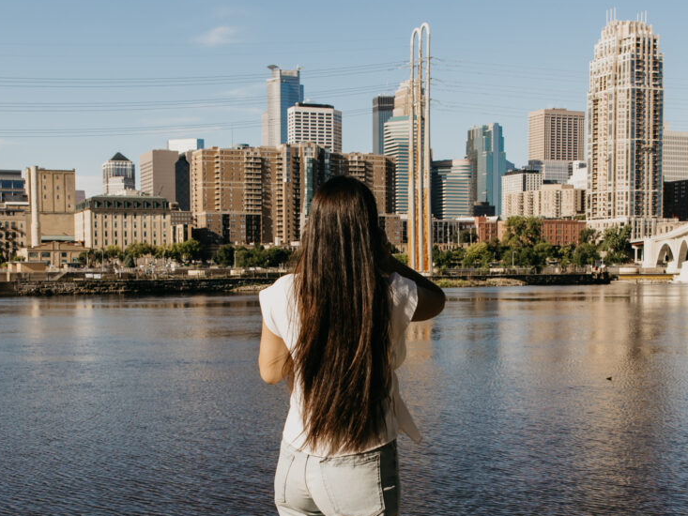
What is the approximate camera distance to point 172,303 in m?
75.1

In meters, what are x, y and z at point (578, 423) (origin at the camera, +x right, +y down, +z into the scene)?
(3.15, 2.22, 13.90)

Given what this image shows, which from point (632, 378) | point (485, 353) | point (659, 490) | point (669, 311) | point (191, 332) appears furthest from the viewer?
point (669, 311)

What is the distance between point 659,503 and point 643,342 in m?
20.8

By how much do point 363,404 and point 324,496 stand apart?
1.06 ft

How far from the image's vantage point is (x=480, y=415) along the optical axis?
1477cm

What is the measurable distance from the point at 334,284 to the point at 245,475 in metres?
7.35

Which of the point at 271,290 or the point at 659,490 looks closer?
the point at 271,290

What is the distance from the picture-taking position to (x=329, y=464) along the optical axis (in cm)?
336

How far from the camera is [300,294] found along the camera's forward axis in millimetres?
3529

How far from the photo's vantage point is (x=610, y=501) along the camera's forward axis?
9141mm

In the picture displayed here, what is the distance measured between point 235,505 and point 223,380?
10.8 m

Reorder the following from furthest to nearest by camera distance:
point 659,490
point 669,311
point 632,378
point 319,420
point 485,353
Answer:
1. point 669,311
2. point 485,353
3. point 632,378
4. point 659,490
5. point 319,420

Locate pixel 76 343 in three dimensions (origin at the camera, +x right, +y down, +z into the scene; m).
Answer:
(-7.91, 2.56, 31.17)

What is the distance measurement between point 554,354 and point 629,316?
2148 cm

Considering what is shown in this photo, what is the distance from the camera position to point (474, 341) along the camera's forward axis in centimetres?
3007

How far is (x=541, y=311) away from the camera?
52490 millimetres

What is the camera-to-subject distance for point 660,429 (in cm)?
1334

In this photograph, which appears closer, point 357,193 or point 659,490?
point 357,193

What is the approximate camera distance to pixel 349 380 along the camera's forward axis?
3430mm

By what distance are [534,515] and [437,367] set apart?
1369 cm

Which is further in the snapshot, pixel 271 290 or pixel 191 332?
pixel 191 332

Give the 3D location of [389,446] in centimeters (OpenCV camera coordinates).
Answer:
(15, 62, 345)
